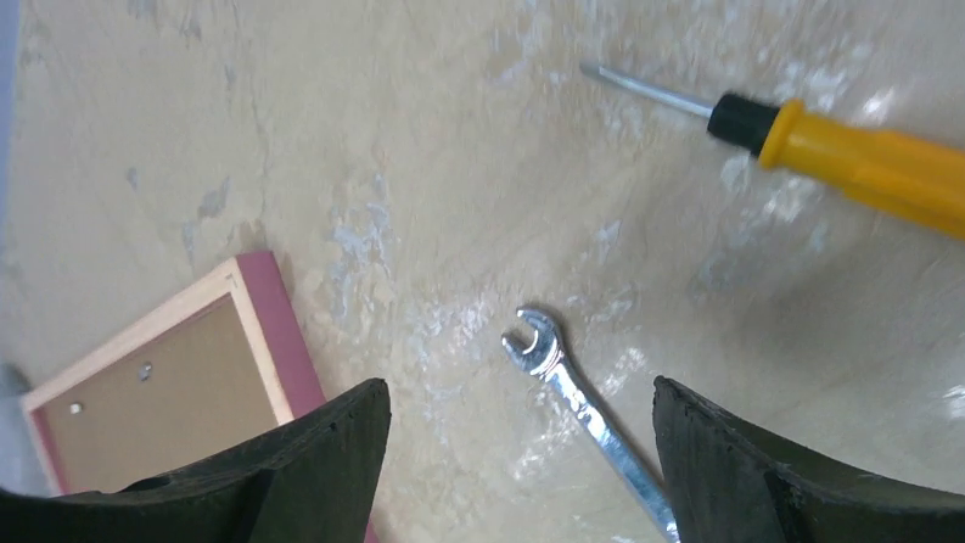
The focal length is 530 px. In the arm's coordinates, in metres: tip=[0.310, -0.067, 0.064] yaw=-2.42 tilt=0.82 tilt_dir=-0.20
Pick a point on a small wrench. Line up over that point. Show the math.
Small wrench: pixel (543, 359)
Spot straight below the gripper: (594, 350)
Error right in the picture: about -0.019 m
Error up in the picture: about -0.006 m
Picture right, in the arm's axes = (cos(yaw), sin(yaw)) = (cos(-2.42), sin(-2.42)) = (-0.751, -0.661)
Picture up, in the arm's axes = (-sin(yaw), cos(yaw)) = (0.661, -0.751)
Move = error right * picture right + error up * picture up = -0.019 * (-0.751, -0.661) + (-0.006) * (0.661, -0.751) = (0.010, 0.017) m
Goal = tip + move = (0.310, -0.067) + (0.010, 0.017) = (0.320, -0.050) m
Distance to move = sqrt(0.010^2 + 0.017^2) = 0.01972 m
Lined up already (within 0.02 m)? 0.01972 < 0.02, so yes
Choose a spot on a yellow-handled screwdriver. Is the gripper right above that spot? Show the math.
Yellow-handled screwdriver: pixel (930, 183)
Spot straight below the gripper: (594, 350)
Error right in the picture: about 0.090 m
Error up in the picture: about 0.057 m
Picture right, in the arm's axes = (cos(yaw), sin(yaw)) = (cos(-2.42), sin(-2.42)) = (-0.751, -0.661)
Picture up, in the arm's axes = (-sin(yaw), cos(yaw)) = (0.661, -0.751)
Move = error right * picture right + error up * picture up = 0.090 * (-0.751, -0.661) + 0.057 * (0.661, -0.751) = (-0.030, -0.102) m
Goal = tip + move = (0.310, -0.067) + (-0.030, -0.102) = (0.280, -0.169) m
Distance to move = sqrt((-0.030)^2 + (-0.102)^2) = 0.106 m
Lined up (within 0.02 m)? 0.106 >= 0.02, so no
